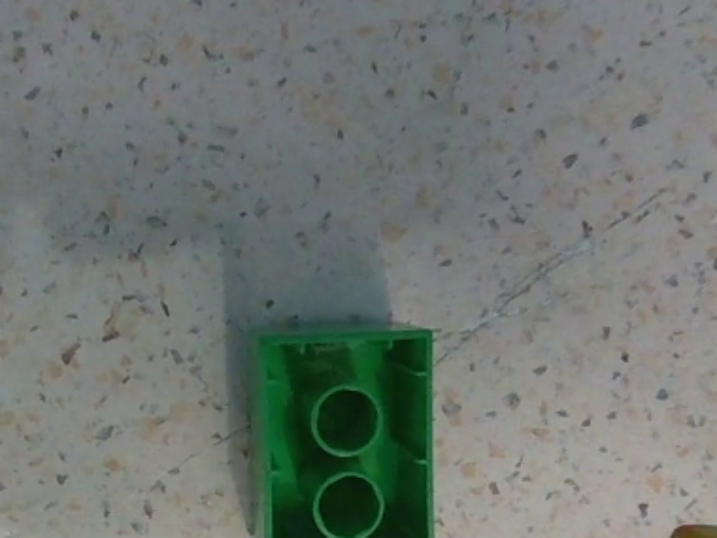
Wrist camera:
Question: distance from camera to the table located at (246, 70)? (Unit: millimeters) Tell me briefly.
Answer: The table located at (246, 70) appears at a camera distance of 149 mm.

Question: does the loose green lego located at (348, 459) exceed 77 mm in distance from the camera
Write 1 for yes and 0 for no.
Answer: 1

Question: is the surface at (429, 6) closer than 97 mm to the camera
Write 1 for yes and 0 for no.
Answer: 0

